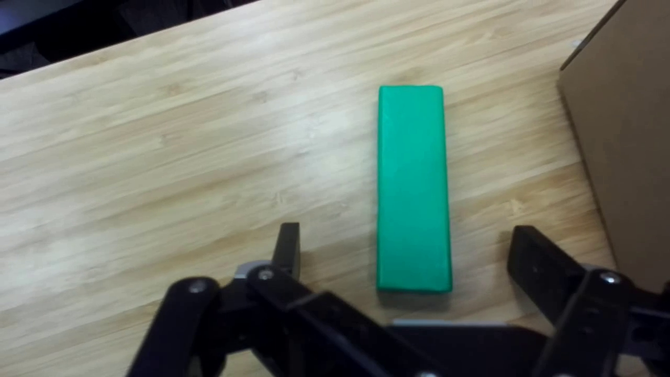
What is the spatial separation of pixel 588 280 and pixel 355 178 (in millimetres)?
99

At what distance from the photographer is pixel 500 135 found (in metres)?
0.18

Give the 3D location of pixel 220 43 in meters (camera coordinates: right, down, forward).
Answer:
(-0.061, -0.078, 0.203)

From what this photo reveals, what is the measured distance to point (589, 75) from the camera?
0.525 feet

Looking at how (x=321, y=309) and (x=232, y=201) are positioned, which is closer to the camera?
(x=321, y=309)

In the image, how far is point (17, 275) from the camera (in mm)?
177

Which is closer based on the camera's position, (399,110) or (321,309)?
(321,309)

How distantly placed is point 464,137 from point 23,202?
213 mm

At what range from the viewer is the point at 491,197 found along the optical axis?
174 millimetres

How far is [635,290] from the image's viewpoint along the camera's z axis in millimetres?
115

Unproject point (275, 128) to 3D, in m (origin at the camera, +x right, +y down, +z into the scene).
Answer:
(-0.029, -0.031, 0.189)

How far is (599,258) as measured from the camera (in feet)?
0.53

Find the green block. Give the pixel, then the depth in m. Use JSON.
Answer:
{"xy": [414, 188], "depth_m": 0.160}

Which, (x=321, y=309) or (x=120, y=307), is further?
(x=120, y=307)

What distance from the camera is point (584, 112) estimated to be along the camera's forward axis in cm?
16.6

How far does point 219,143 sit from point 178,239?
0.05 metres

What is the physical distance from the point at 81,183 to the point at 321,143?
0.386ft

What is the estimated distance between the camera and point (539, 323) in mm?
158
